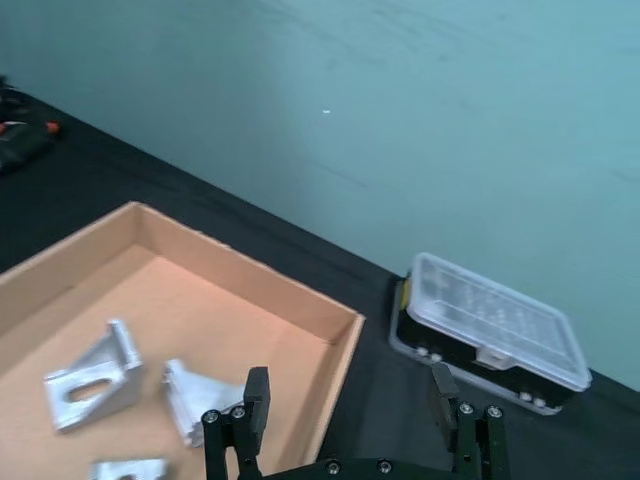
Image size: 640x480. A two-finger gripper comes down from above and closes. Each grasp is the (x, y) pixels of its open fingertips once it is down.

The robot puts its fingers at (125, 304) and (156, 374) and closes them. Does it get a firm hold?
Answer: No

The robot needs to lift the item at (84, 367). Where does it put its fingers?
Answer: [[95, 324], [118, 446]]

